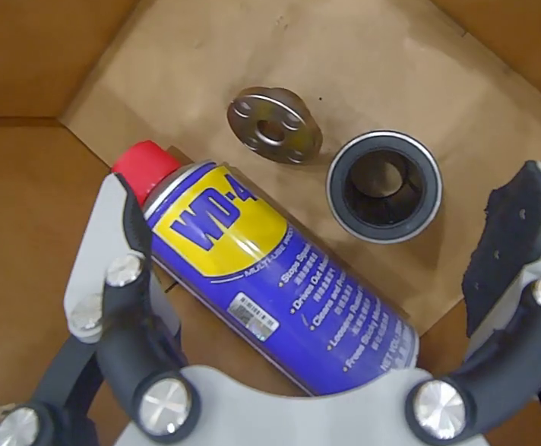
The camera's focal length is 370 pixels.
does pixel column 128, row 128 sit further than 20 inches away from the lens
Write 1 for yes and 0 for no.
0

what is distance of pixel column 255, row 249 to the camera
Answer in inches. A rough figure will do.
8 inches

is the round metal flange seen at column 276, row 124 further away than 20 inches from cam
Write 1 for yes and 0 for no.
0

